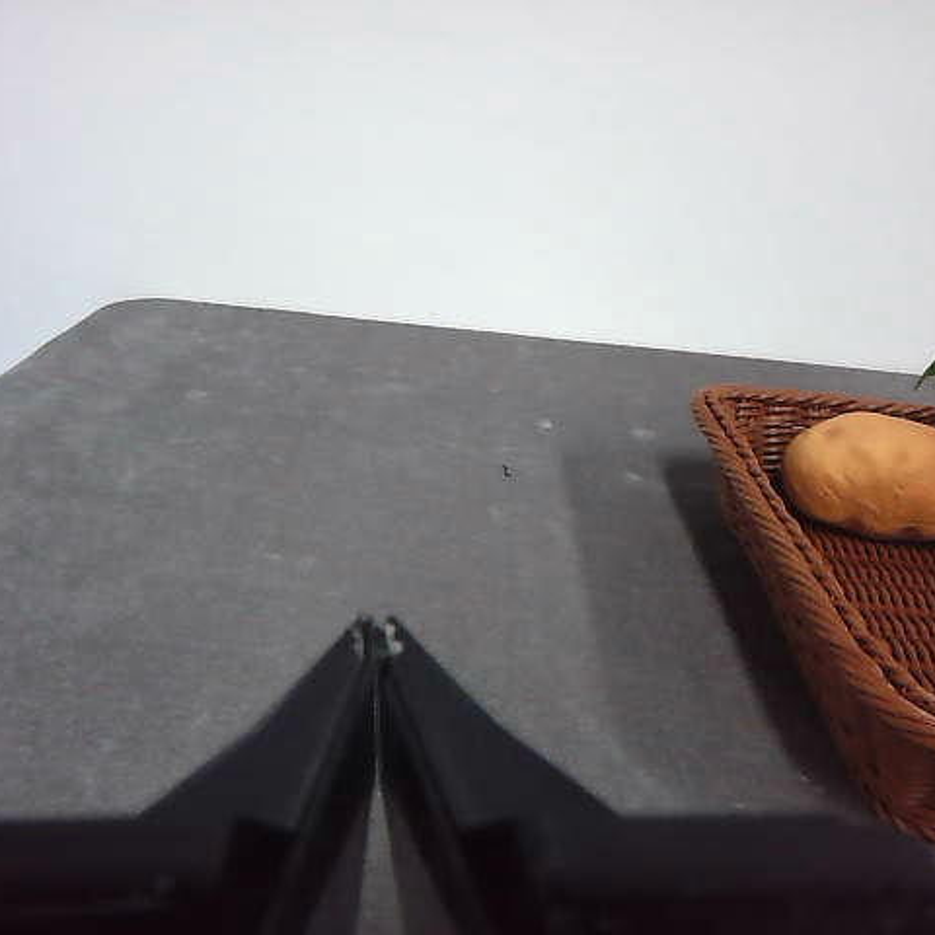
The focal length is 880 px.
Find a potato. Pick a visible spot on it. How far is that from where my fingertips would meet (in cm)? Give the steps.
Where the fingertips would meet: pixel (376, 647), depth ≈ 13.3 cm
Potato: pixel (875, 476), depth ≈ 43.2 cm
Ahead = object depth - fingertip depth = 43.2 - 13.3 = 29.9 cm
Right of the fingertips ≈ 24.2 cm
Down from the fingertips ≈ -2.3 cm
Total distance = sqrt(ahead^2 + right^2 + down^2) = sqrt(29.9^2 + 24.2^2 + (-2.3)^2) = 38.5 cm
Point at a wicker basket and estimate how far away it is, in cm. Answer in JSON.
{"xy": [879, 598], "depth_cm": 40.7}
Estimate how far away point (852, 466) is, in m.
0.44
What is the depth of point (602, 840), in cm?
5.5
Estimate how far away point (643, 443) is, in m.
0.57
